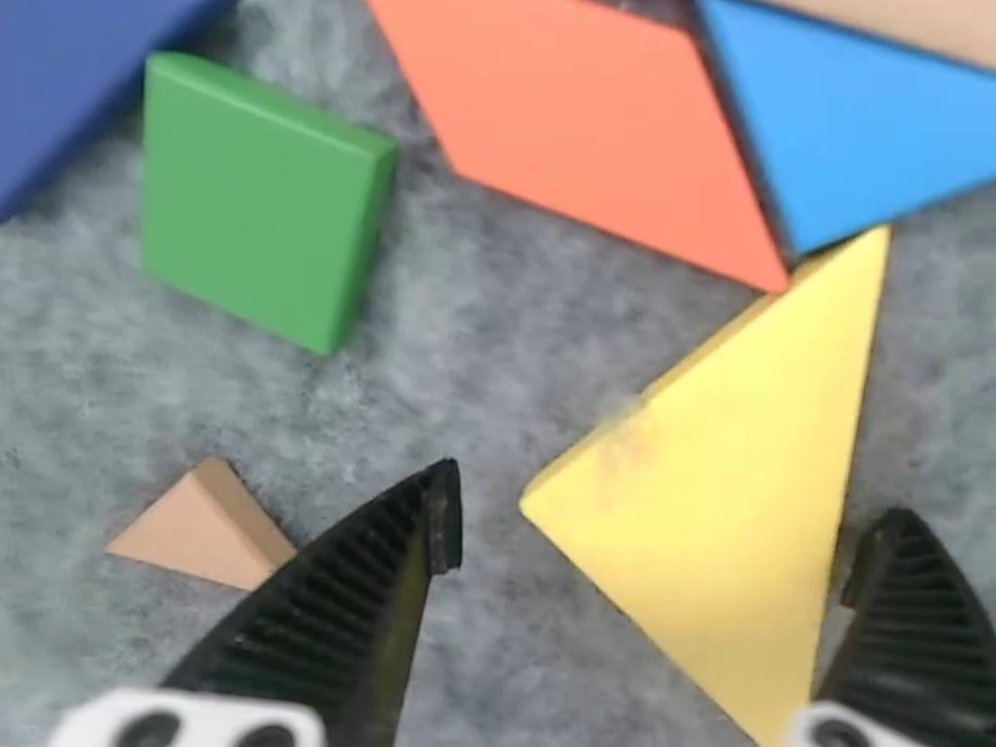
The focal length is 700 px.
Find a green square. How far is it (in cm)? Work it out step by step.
Position in the image: (257, 193)
Edges: (204, 300), (292, 95)
Apparent span = sqrt((292 - 204)^2 + (300 - 95)^2) = 223 px
True span ≈ 3.6 cm
Depth = focal length * true span / apparent span = 700 * 3.6 / 223 = 11.3 cm
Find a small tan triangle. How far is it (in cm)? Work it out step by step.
Position in the image: (204, 531)
Edges: (159, 499), (239, 588)
Apparent span = sqrt((239 - 159)^2 + (588 - 499)^2) = 120 px
True span ≈ 2.4 cm
Depth = focal length * true span / apparent span = 700 * 2.4 / 120 = 14.0 cm
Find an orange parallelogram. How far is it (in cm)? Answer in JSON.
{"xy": [576, 126], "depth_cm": 9.3}
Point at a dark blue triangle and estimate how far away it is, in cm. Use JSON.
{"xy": [63, 64], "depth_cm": 10.5}
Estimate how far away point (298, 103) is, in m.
0.10
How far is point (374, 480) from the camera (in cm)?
13.6
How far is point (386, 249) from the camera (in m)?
0.12
